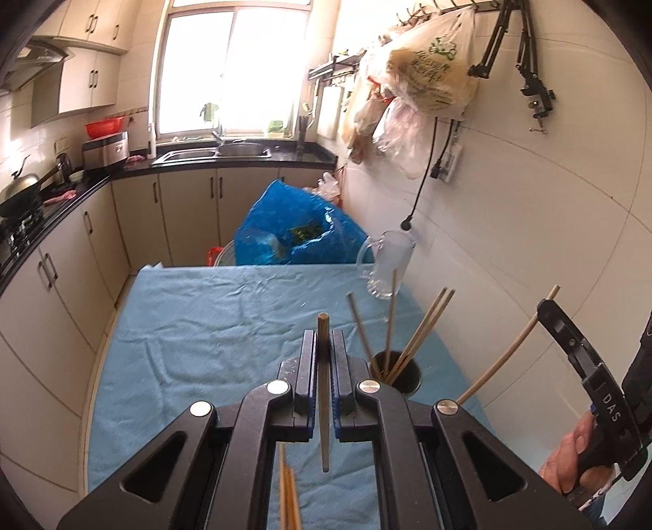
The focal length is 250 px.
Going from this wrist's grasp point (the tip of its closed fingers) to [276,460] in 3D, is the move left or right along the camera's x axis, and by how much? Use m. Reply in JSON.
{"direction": "left", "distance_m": 0.066}

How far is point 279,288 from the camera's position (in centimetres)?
57.8

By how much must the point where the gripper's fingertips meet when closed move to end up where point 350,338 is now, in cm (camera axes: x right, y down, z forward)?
(5.4, 9.7, 35.9)

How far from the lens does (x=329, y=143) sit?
4.964 feet

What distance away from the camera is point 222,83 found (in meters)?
1.384

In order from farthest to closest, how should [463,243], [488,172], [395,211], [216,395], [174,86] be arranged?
[174,86], [395,211], [463,243], [488,172], [216,395]

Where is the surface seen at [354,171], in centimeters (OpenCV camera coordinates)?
(15.7, -51.2, 118.0)

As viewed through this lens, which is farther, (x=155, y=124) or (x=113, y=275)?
(x=155, y=124)

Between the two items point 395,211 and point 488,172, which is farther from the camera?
point 395,211

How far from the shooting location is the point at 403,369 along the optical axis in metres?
0.350

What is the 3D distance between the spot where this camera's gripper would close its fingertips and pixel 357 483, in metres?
0.300

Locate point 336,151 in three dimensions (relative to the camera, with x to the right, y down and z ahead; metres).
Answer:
(0.081, -0.747, 1.412)

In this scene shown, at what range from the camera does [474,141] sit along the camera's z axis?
0.482 meters

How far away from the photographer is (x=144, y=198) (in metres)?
1.197

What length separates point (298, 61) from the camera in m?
1.409

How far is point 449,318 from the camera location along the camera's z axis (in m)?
0.631

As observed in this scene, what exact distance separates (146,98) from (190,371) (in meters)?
2.019

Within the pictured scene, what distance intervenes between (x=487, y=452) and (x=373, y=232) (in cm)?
104.6

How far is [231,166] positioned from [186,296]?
104.2 centimetres

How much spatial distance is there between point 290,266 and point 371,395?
58.7 centimetres

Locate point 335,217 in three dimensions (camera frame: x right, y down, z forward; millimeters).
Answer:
(40, -185, 817)

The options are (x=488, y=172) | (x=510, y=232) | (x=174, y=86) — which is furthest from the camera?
(x=174, y=86)

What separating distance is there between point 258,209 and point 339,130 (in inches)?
36.00

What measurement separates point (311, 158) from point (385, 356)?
55.20 inches

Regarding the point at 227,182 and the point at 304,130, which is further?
the point at 304,130

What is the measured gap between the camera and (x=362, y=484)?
26.0 cm

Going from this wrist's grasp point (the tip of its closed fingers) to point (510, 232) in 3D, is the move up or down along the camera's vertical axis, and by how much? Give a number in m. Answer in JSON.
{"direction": "up", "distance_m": 0.122}
